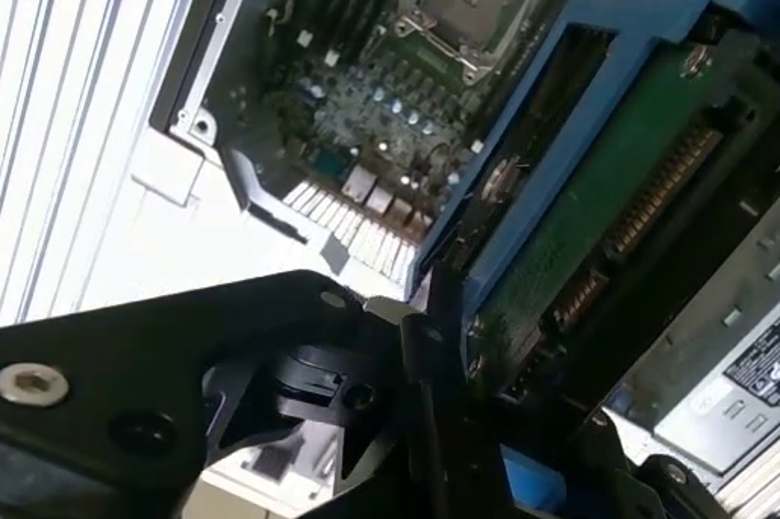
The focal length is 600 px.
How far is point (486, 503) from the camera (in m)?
0.08
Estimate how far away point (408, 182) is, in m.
0.46
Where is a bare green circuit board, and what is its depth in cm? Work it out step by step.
Location: (618, 171)
Edge pixels: (488, 383), (714, 59)
Apparent size = √((714 − 488)² + (383 − 59)²) = 395 px
Physical size ≈ 6.9 cm
Depth = focal length × physical size / apparent size = 600 × 6.9 / 395 = 10.5 cm
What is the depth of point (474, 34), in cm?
41.7
